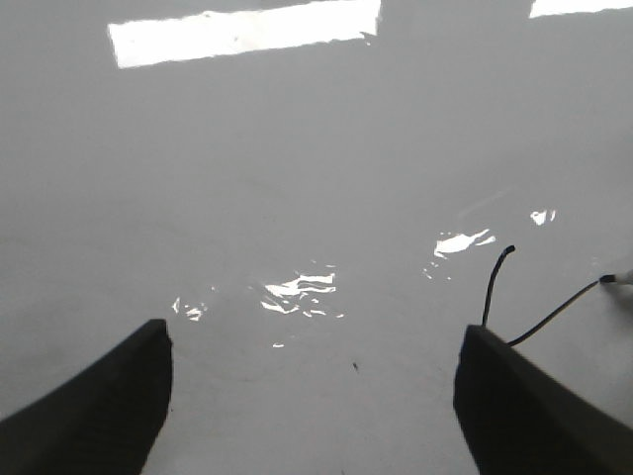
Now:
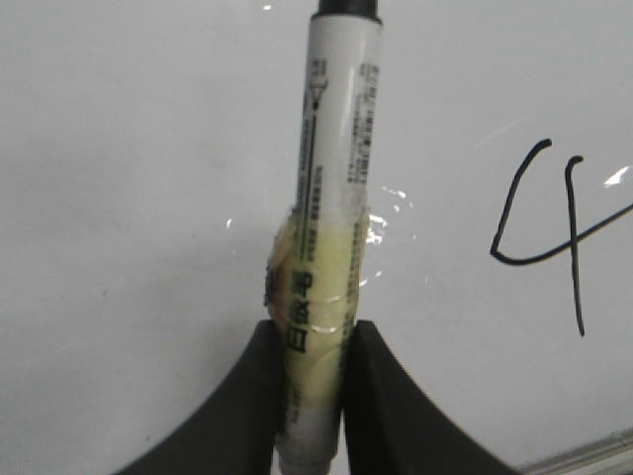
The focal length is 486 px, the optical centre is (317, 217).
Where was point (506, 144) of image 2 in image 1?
[479, 259]
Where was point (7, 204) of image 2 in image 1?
[81, 348]
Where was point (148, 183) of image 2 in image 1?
[201, 317]
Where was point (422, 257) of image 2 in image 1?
[424, 357]
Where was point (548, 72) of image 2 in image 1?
[504, 200]
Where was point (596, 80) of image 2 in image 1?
[539, 204]
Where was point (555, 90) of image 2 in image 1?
[510, 214]
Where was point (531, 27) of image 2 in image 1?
[488, 167]
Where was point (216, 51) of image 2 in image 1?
[252, 204]
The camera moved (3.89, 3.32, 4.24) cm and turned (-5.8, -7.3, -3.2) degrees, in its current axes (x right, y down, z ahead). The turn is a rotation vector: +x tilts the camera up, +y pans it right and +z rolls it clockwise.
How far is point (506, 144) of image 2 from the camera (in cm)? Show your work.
Same point in image 1: (479, 259)
Lens distortion: small
With the camera's turn undone = (479, 259) rotated by (5.8, 7.3, 3.2) degrees = (549, 222)
Parallax in y = 222 - 144 = 78 px
Pixels from centre = 222 - 217 = 5 px
Depth = (focal length * move down - pixels from centre * move ahead) / parallax = (486 * 3.32 - 5 * 4.24) / 78 = (1613.52 - 21.2) / 78 = 1592.32 / 78 = 20.4 cm
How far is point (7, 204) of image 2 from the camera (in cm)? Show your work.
Same point in image 1: (81, 348)
Lens distortion: small
With the camera's turn undone = (81, 348) rotated by (5.8, 7.3, 3.2) degrees = (152, 280)
Parallax in x = 152 - 7 = 145 px
Pixels from centre = 152 - 317 = -165 px
Depth = (focal length * move right - pixels from centre * move ahead) / parallax = (486 * 3.89 - (-165) * 4.24) / 145 = (1890.54 - (-699.6)) / 145 = 2590.14 / 145 = 17.9 cm
